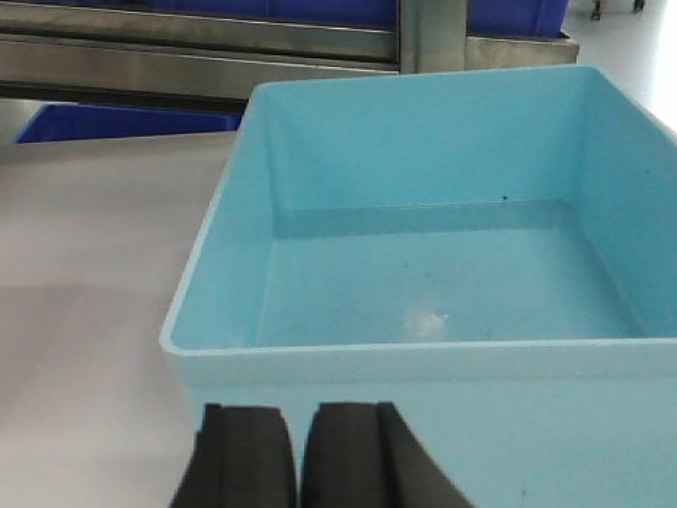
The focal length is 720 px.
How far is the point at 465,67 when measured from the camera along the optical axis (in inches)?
24.88

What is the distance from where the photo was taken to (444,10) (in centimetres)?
61.8

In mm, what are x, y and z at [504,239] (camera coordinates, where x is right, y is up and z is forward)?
(114, 10, 501)

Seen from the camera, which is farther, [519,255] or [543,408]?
[519,255]

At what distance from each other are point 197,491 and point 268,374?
0.554 ft

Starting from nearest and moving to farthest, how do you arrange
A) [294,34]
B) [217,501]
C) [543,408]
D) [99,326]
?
[217,501], [543,408], [99,326], [294,34]

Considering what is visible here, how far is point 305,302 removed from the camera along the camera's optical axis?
0.450 m

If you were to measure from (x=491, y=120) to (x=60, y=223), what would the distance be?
1.077 feet

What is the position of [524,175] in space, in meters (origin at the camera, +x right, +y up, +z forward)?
(0.137, 0.058, 0.538)

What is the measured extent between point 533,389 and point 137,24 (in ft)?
1.849

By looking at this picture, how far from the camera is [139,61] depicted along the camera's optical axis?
2.237 feet

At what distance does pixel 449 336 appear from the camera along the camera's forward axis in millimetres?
412

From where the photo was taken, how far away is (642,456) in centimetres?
27.5

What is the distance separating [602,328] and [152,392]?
24.9 cm

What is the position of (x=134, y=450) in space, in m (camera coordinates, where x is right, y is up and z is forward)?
(-0.095, -0.092, 0.332)

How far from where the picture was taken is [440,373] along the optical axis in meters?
0.253

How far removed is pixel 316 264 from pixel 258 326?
76mm

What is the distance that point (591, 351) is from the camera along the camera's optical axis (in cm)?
24.6

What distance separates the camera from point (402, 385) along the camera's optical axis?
0.844 feet

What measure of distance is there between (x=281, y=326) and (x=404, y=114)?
18.7 cm

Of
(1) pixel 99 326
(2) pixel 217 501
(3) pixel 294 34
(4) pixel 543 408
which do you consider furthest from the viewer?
(3) pixel 294 34

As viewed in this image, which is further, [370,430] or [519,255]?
[519,255]

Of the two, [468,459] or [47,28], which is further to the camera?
[47,28]
